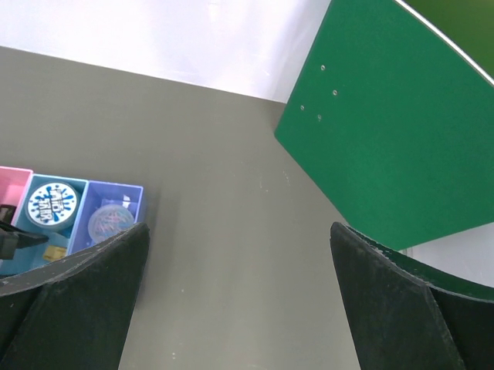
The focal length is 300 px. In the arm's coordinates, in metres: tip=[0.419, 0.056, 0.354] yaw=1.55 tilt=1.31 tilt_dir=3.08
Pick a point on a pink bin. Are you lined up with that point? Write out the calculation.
Pink bin: pixel (14, 179)
Where the gripper would land, going straight down: (209, 294)
Offset right in the image ≈ -0.293 m
Offset up in the image ≈ 0.151 m
Image right, in the arm's axes = (cos(yaw), sin(yaw)) = (cos(1.55), sin(1.55)) = (0.021, 1.000)
Image up, in the arm's axes = (-sin(yaw), cos(yaw)) = (-1.000, 0.021)
Move = offset right × image right + offset up × image up = -0.293 × (0.021, 1.000) + 0.151 × (-1.000, 0.021) = (-0.157, -0.290) m
Goal = tip + move = (0.419, 0.056) + (-0.157, -0.290) = (0.262, -0.234) m
Length of the move = √((-0.157)² + (-0.290)²) = 0.330 m
Lined up (within 0.02 m)? 0.330 ≥ 0.02, so no
